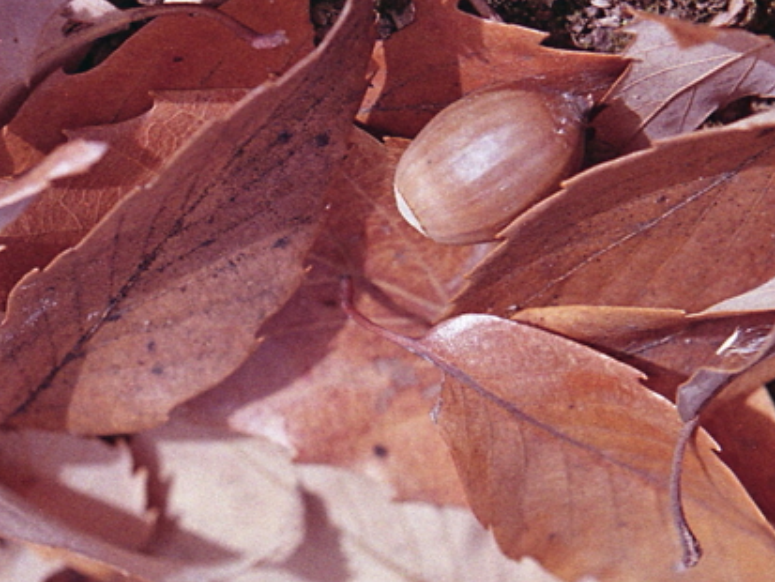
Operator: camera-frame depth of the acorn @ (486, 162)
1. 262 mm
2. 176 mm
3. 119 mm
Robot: 3
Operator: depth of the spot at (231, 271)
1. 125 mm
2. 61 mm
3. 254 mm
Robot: 1
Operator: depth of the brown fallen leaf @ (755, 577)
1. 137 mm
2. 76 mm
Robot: 1
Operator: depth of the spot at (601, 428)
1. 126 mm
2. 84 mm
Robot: 1
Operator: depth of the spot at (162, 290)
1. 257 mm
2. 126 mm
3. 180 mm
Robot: 2
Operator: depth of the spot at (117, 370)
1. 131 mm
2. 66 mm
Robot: 1
